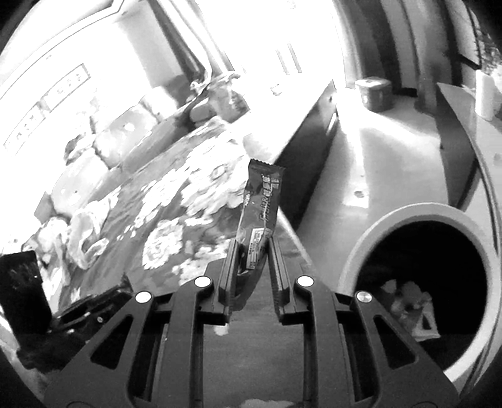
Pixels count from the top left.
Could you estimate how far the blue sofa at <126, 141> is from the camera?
The camera depth at the blue sofa at <126, 141> is 84.0 in.
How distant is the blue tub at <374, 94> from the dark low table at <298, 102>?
distance from the dark low table at <298, 102> to the blue tub at <374, 94> is roughly 34.7 in
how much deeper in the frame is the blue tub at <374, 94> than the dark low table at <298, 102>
In this image, the blue tub at <374, 94> is behind the dark low table at <298, 102> by roughly 11.0 in.
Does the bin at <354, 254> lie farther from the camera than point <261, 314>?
Yep
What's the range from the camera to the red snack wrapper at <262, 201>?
The depth of the red snack wrapper at <262, 201> is 5.1 in.
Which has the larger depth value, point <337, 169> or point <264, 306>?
Of point <337, 169> and point <264, 306>, the camera is farther from point <337, 169>.
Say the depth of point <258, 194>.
Point <258, 194> has a depth from the camera of 5.2 in.
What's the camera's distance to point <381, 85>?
Looking through the camera, point <381, 85> is about 42.8 in away.
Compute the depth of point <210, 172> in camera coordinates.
The distance between the lens and point <210, 172> is 15.1 in.
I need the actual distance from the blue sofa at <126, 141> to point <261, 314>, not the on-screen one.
The distance of the blue sofa at <126, 141> from point <261, 314> is about 108.4 in.
